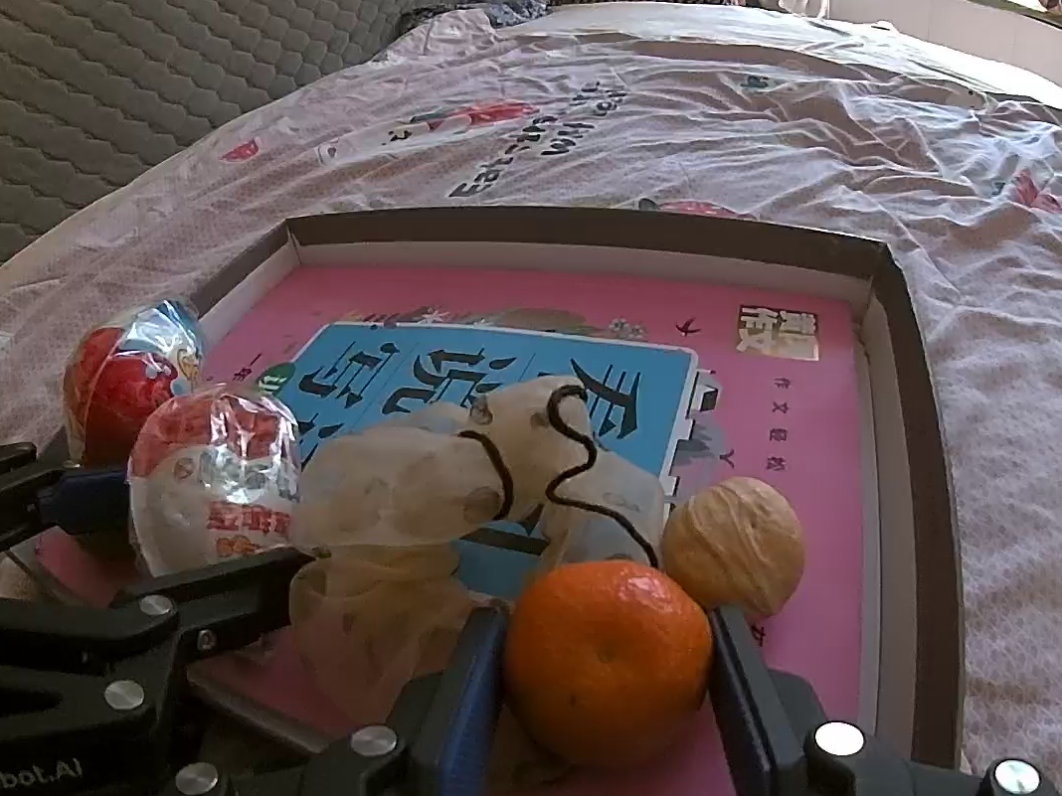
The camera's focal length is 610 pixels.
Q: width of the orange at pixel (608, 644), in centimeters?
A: The span of the orange at pixel (608, 644) from edge to edge is 3.6 centimetres.
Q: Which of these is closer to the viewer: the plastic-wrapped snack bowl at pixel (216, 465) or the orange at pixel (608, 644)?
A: Checking the plastic-wrapped snack bowl at pixel (216, 465) against the orange at pixel (608, 644), the one with less depth is the orange.
